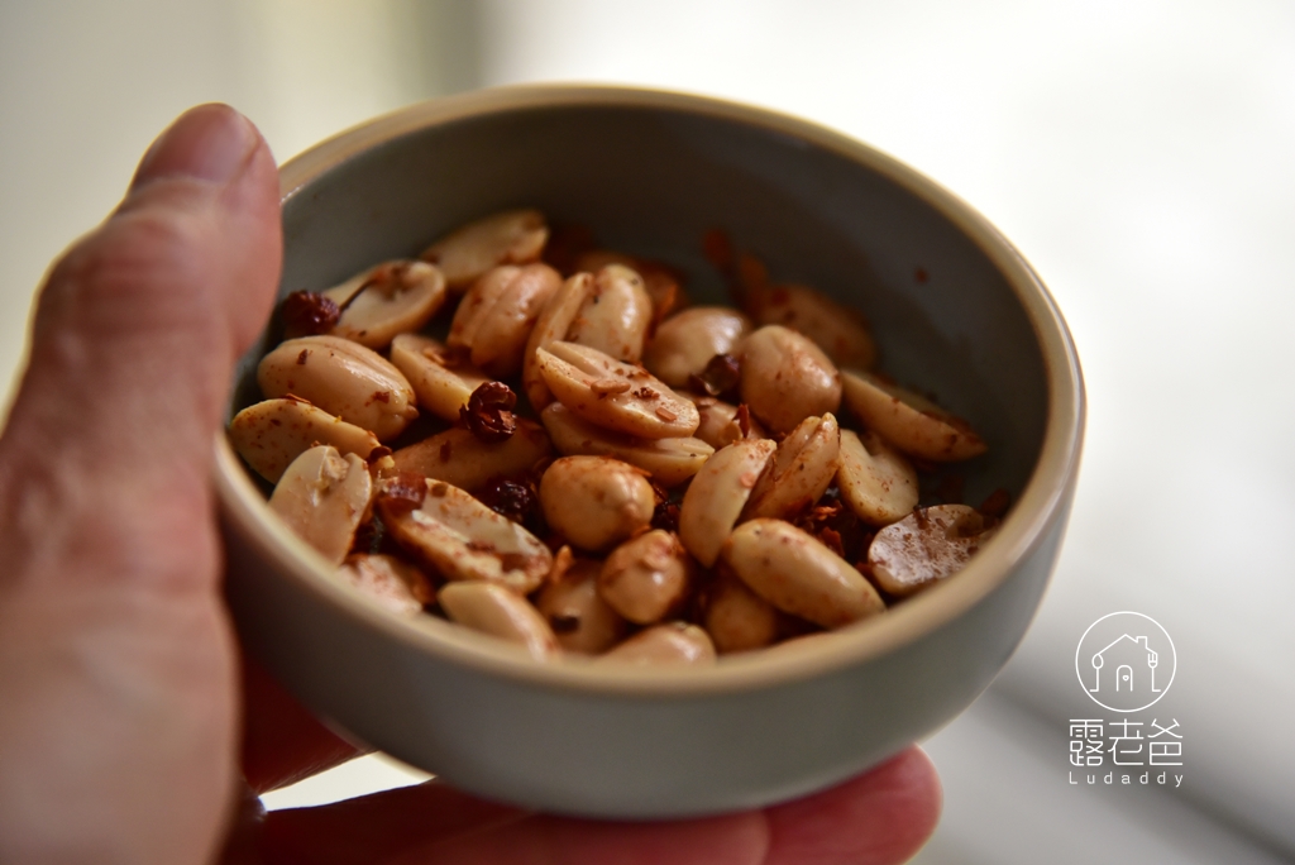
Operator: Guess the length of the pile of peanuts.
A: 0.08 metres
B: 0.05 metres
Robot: A
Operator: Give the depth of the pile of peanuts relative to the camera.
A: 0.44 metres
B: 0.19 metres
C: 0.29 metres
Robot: B
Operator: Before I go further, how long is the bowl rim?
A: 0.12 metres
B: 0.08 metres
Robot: B
